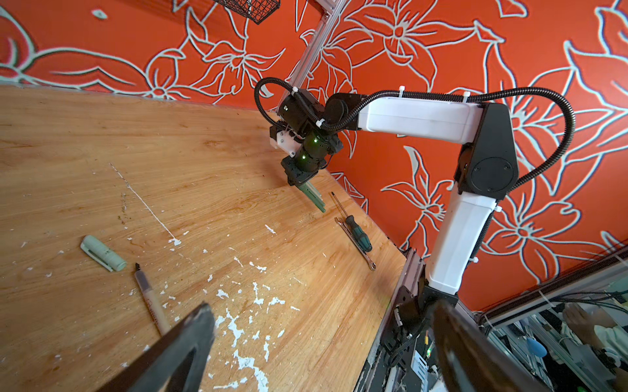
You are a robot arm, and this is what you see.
**Which half of the photo, left or right, would you crop off to get rid of the loose pale green pen cap at pixel [103, 253]?**
Left.

**Were the loose pale green pen cap at pixel [103, 253] dragged directly away from the gripper, would it drift right or left in this view?**
Left.

